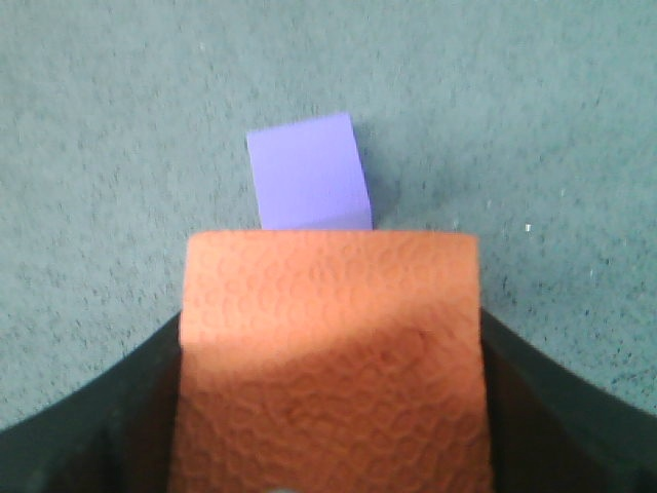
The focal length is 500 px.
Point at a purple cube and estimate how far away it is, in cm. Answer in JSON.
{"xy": [309, 179], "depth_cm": 27.0}
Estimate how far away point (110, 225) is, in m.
0.341
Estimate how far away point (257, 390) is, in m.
0.090
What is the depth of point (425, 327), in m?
0.093
